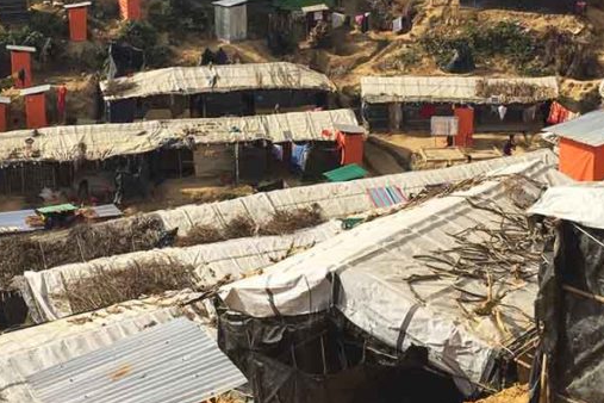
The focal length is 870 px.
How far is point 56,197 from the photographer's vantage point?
25.6 meters

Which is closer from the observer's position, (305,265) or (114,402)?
(114,402)

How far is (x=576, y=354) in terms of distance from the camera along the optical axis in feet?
29.4

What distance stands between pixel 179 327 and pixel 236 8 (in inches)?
1069

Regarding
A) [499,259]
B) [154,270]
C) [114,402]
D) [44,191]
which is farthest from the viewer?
[44,191]

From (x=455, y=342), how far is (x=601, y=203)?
9.29ft

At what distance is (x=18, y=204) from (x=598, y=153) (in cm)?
1635

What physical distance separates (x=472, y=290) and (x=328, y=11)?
27.0 m

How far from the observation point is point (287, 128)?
27425mm

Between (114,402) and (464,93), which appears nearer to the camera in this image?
(114,402)

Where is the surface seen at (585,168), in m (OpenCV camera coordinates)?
(5.20, -0.62, 16.50)

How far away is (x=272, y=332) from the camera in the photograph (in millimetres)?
10796

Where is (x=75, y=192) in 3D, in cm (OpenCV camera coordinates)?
(-678, -26, 2582)

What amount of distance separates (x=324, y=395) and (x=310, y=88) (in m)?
20.7

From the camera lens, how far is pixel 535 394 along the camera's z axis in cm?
911

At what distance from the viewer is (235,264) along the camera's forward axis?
18.2 meters

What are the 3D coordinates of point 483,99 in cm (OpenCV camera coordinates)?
(619, -352, 3030)

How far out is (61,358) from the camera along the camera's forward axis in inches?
556

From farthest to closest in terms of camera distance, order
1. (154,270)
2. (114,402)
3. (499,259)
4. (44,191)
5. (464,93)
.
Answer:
(464,93)
(44,191)
(154,270)
(499,259)
(114,402)

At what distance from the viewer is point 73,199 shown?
25618 mm

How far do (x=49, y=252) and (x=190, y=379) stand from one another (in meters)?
12.1

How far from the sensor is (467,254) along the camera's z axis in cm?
1217
